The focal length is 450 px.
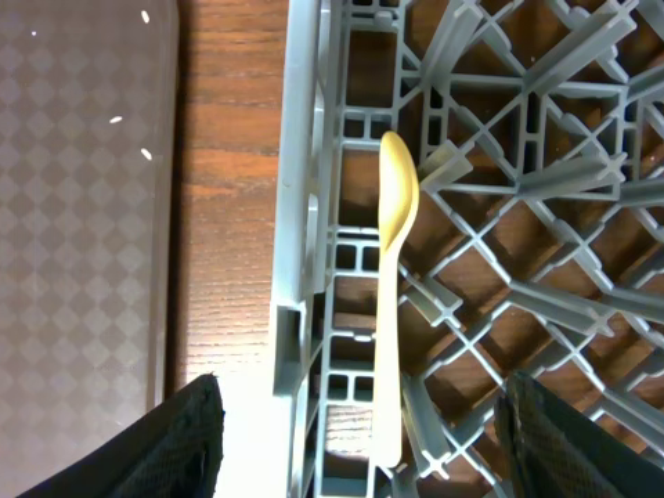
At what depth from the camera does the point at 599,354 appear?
241 mm

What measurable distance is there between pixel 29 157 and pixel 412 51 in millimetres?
214

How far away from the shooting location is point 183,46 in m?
0.25

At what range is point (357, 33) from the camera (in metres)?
0.24

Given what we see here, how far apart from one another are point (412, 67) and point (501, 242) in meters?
0.10

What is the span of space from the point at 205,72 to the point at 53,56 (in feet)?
0.27

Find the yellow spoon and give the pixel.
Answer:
[389, 278]

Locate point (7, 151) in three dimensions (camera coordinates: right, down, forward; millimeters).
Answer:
(-177, -53, 253)

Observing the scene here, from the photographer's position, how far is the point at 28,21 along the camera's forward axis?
249 millimetres

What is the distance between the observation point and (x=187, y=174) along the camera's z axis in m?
0.25

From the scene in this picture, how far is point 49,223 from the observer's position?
25.3 cm

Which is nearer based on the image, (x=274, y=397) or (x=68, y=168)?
(x=274, y=397)

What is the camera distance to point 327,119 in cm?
18.6

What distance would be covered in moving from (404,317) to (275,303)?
0.377 ft

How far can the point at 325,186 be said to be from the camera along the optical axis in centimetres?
19.2

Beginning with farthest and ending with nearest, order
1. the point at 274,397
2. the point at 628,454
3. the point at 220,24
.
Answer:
the point at 220,24, the point at 274,397, the point at 628,454

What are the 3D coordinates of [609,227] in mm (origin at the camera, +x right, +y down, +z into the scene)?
(151, -12, 236)

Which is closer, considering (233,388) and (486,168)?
(486,168)
